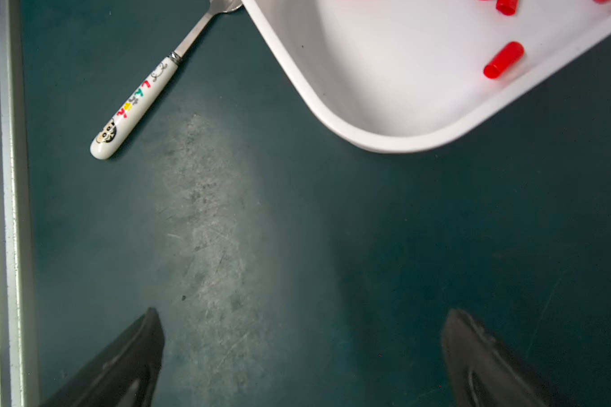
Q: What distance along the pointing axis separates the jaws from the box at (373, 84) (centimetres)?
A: 14.3 cm
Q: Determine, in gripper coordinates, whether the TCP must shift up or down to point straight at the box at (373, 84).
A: Up
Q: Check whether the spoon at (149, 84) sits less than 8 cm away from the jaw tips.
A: Nope
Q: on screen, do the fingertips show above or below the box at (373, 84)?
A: Below
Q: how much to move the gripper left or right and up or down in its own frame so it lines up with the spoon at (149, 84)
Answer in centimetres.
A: 10.9 cm left, 3.7 cm up
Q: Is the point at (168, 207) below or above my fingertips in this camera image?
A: Above
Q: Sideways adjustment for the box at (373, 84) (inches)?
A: 2.0 in right
